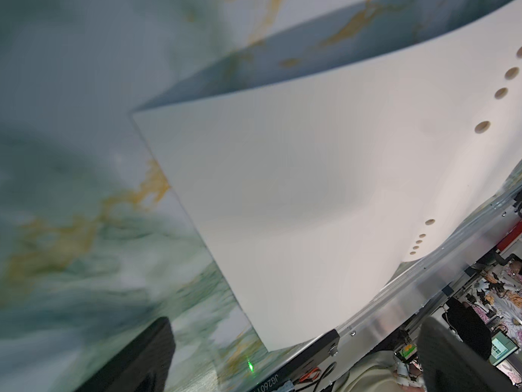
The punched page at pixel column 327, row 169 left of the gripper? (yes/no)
no
